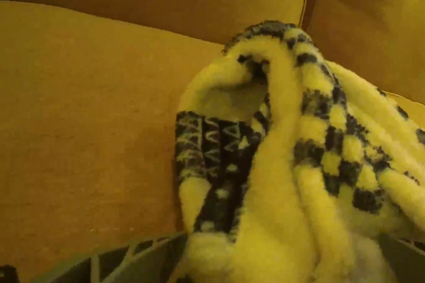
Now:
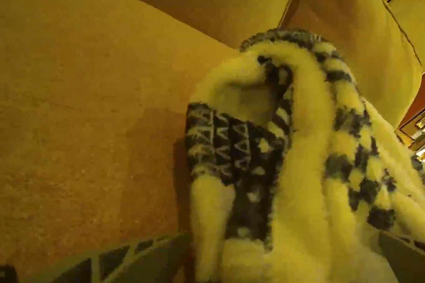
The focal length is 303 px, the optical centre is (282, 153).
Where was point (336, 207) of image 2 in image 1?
[310, 194]
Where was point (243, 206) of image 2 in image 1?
[210, 202]
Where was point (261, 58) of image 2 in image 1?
[241, 58]
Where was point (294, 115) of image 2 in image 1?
[271, 107]
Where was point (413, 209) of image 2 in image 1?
[406, 187]
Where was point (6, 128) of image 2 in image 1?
[18, 163]
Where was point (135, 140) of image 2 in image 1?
[134, 156]
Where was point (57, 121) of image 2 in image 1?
[62, 150]
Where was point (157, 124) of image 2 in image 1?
[157, 139]
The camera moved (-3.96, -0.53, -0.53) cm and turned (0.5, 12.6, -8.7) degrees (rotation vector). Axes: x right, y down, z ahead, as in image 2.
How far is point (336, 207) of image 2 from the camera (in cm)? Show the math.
In image 1: (310, 194)
Lens distortion: small
Without the rotation = (310, 194) rotated by (-0.5, -12.6, 8.7) degrees = (237, 196)
Disparity in x = 237 − 336 = -99 px
Pixels from centre = 237 − 282 = -45 px
Depth = (focal length × move right − pixels from centre × move ahead) / disparity = (303 × (-3.96) − (-45) × (-0.53)) / (-99) = (-1199.88 − 23.85) / (-99) = -1223.73 / (-99) = 12.4 cm
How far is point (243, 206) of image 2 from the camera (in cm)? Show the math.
In image 1: (210, 202)
Lens distortion: small
Without the rotation = (210, 202) rotated by (-0.5, -12.6, 8.7) degrees = (127, 191)
Disparity in x = 127 − 243 = -116 px
Pixels from centre = 127 − 282 = -155 px
Depth = (focal length × move right − pixels from centre × move ahead) / disparity = (303 × (-3.96) − (-155) × (-0.53)) / (-116) = (-1199.88 − 82.15) / (-116) = -1282.03 / (-116) = 11.1 cm
